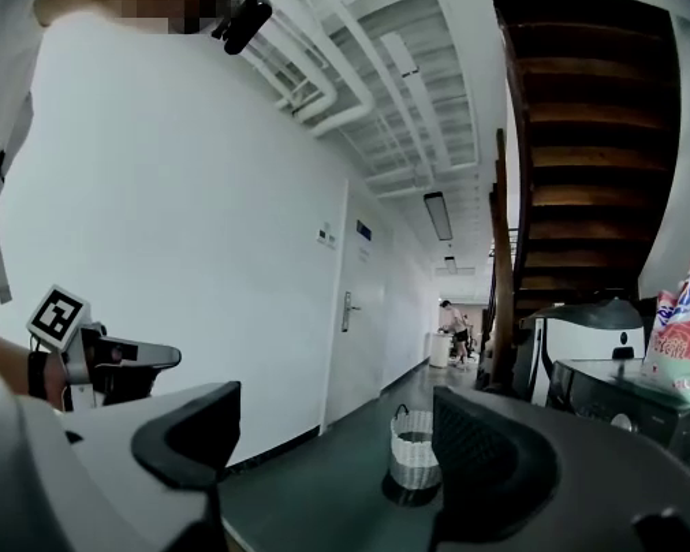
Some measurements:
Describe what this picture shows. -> Dark gripper jaws point down a white-walled hallway with a wicker basket on the floor, a closed door on the left, wooden stairs on the right and a person in the distance.
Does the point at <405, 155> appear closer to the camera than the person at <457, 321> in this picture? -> Yes
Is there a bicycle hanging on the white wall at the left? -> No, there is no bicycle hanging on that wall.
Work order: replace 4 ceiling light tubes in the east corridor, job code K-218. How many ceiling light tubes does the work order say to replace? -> 4 light tubes
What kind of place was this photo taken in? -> An indoor hallway beside a staircase
